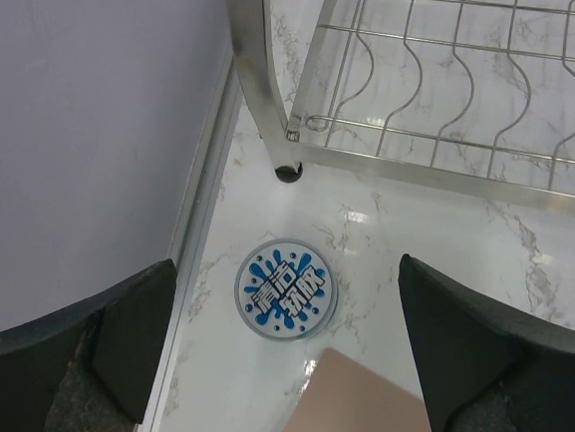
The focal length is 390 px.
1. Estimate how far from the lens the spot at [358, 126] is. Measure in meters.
0.340m
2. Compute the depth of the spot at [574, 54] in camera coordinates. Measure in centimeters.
32.9cm
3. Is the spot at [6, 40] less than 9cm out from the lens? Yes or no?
no
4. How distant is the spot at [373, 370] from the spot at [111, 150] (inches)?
9.8in
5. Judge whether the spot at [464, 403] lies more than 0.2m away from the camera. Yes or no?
no
